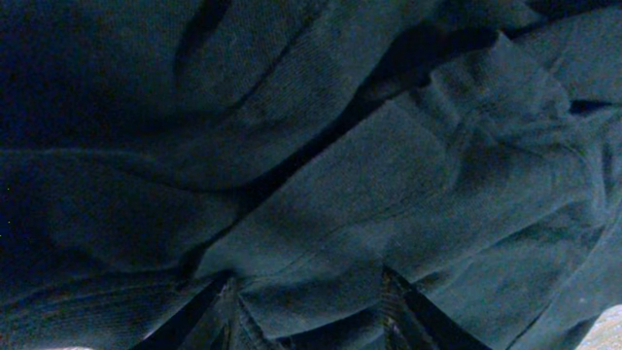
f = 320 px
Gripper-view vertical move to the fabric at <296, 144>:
up
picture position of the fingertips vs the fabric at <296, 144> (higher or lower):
lower
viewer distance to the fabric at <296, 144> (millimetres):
82
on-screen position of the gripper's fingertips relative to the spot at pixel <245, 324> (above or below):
above
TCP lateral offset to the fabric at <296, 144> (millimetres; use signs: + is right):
-3
